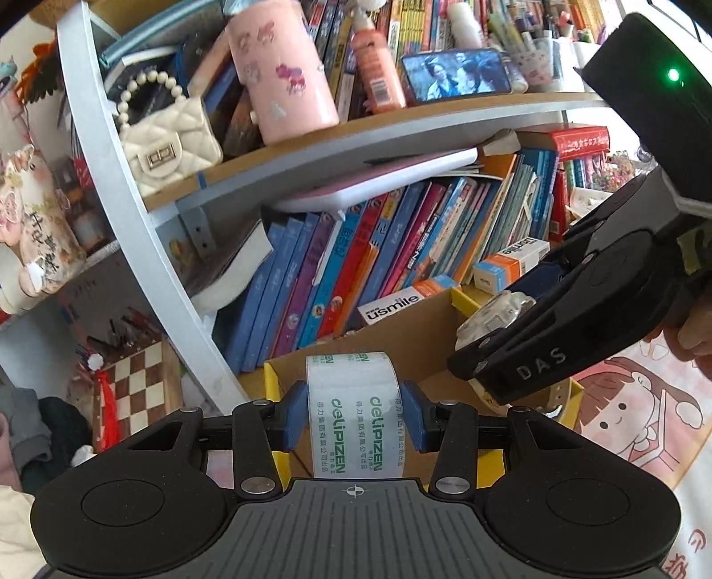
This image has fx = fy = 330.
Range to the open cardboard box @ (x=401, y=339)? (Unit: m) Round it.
0.39m
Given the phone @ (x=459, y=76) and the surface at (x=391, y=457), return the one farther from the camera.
the phone @ (x=459, y=76)
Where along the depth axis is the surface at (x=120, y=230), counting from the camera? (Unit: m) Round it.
0.27m
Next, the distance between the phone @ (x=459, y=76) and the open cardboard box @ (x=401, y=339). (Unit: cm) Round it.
35cm
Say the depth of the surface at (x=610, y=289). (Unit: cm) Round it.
8cm
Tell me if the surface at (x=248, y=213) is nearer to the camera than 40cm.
no
